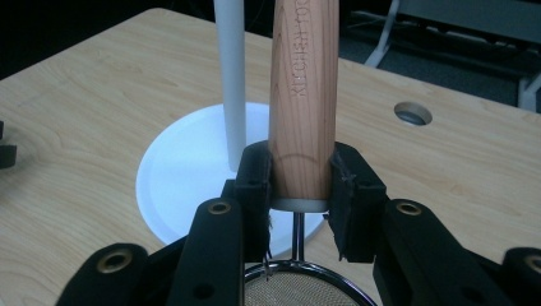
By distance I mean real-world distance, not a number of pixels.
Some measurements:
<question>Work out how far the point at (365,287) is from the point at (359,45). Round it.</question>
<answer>174 cm</answer>
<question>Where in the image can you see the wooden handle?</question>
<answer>(303,96)</answer>
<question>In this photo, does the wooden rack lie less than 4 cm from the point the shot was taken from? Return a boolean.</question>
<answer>No wooden rack in view, so I can't say.</answer>
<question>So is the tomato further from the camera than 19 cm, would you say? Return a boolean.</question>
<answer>I don't see the tomato anywhere in the frame.</answer>
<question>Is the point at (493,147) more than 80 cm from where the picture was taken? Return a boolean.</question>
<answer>False</answer>
